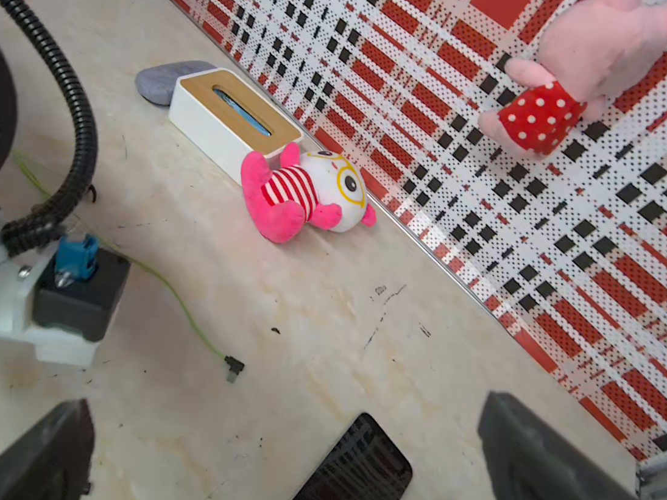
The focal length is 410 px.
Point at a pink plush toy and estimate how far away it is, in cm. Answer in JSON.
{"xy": [607, 39], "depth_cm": 41.3}
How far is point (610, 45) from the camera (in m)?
0.413
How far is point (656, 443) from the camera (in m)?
0.565
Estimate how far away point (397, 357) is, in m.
0.502
